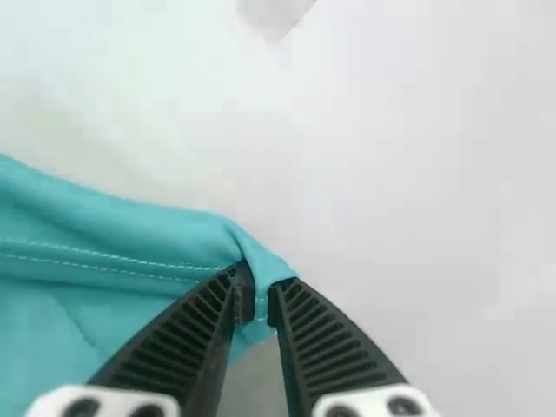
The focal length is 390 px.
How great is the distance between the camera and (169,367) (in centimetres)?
8.6
